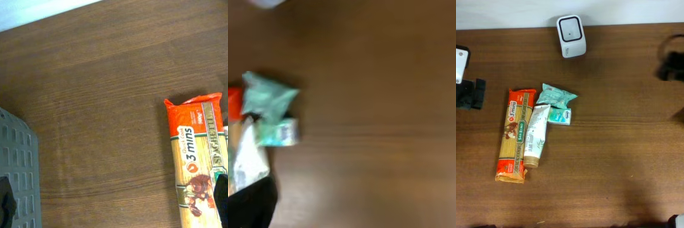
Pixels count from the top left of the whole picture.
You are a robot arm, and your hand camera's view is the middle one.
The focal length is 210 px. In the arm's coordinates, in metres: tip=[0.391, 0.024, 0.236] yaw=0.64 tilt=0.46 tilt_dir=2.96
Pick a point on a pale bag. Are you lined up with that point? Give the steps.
Pale bag: at (251, 159)
Going straight down, the gripper lands at: (422, 120)
Offset right in the picture ≈ -0.331 m
Offset up in the picture ≈ -0.091 m
Picture right, in the arm's axes = (cos(yaw), sin(yaw)) = (cos(0.64), sin(0.64)) = (0.802, 0.597)
Picture up, in the arm's axes = (-sin(yaw), cos(yaw)) = (-0.597, 0.802)
Move = offset right × picture right + offset up × picture up = -0.331 × (0.802, 0.597) + (-0.091) × (-0.597, 0.802) = (-0.211, -0.271) m
Goal = tip + move = (0.391, 0.024) + (-0.211, -0.271) = (0.180, -0.247) m
Length of the move = √((-0.211)² + (-0.271)²) = 0.343 m
Lined up (within 0.02 m)? 0.343 ≥ 0.02, so no
